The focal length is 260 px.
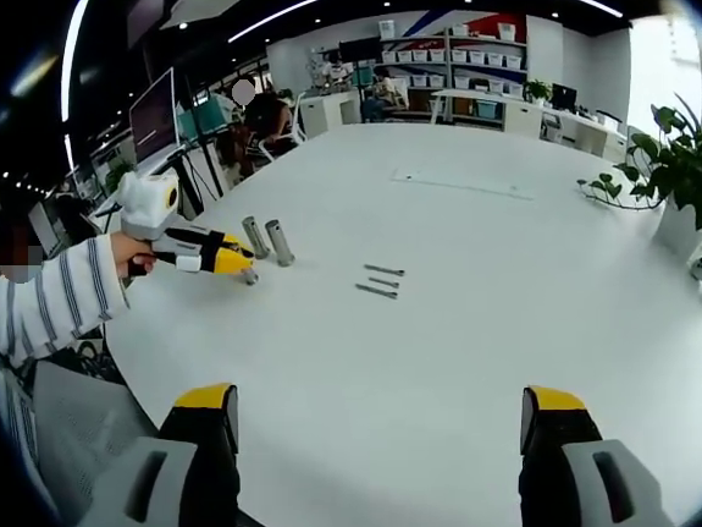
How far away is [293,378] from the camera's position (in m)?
0.229

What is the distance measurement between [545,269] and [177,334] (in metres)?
0.509

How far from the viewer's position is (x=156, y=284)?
1.301 feet

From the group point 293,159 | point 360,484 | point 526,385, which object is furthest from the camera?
point 293,159

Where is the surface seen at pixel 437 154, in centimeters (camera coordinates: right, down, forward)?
(22.6, -29.1, 61.9)

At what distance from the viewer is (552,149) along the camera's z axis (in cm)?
64.7

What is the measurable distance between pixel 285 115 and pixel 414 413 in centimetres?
226.9

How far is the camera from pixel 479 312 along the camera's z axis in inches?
9.78

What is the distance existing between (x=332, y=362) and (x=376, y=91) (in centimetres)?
459.7

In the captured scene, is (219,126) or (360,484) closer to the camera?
(360,484)

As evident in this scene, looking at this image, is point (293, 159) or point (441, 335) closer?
point (441, 335)

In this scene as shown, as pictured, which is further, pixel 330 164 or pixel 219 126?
pixel 219 126

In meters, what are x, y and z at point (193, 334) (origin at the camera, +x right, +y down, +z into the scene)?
(-0.211, 0.091, 0.290)

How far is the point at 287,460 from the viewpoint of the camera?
16.7 centimetres

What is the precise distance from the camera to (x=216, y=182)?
69.40 inches

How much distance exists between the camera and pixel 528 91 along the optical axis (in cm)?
208.4

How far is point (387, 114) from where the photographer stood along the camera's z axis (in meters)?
3.964

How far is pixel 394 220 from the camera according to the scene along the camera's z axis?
403mm

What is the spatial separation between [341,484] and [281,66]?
6482mm

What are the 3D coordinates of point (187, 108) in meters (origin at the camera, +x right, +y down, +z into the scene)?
(-1.221, -1.154, 1.371)

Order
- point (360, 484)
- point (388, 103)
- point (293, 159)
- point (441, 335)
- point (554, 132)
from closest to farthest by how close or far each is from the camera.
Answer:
point (360, 484), point (441, 335), point (293, 159), point (554, 132), point (388, 103)

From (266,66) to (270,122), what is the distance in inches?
171.05

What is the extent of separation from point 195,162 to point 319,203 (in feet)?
6.133
